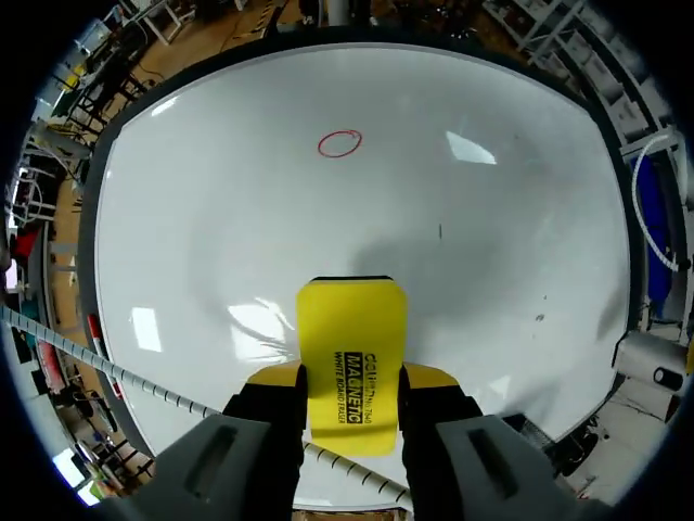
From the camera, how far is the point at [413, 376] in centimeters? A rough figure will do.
8 cm

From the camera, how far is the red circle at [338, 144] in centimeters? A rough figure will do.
17 cm

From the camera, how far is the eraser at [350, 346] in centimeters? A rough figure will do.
9 cm

